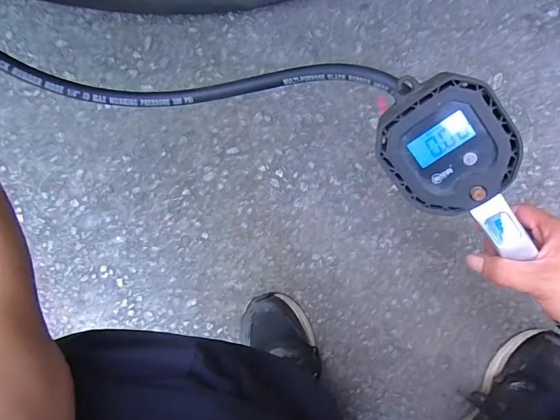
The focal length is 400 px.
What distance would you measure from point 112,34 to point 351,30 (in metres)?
0.359

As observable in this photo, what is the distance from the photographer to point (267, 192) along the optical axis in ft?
1.963

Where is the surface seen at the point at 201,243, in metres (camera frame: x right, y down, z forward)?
(-0.121, 0.051, 0.623)

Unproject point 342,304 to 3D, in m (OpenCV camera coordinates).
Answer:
(0.097, 0.145, 0.602)

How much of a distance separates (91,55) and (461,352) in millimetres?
719

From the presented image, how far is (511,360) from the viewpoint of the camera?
0.549m

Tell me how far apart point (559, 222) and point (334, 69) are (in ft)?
0.733

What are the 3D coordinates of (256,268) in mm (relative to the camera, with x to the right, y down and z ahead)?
(-35, 91, 614)

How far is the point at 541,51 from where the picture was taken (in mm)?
530

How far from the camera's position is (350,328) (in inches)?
23.74

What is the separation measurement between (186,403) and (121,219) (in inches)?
15.71

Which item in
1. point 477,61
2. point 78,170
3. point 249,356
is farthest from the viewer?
point 78,170

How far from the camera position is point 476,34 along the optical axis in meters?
0.541

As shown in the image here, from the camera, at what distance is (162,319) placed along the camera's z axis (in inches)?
25.19

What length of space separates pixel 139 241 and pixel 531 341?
59.7cm

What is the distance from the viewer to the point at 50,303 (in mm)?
652

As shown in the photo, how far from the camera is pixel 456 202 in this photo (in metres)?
0.297

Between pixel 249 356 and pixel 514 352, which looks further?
pixel 514 352

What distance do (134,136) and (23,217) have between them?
215 mm

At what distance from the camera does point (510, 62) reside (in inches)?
21.16

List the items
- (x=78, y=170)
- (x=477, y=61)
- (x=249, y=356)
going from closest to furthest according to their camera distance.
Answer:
(x=249, y=356), (x=477, y=61), (x=78, y=170)

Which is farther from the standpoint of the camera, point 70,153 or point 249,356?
point 70,153

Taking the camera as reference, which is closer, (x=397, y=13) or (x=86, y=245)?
(x=397, y=13)
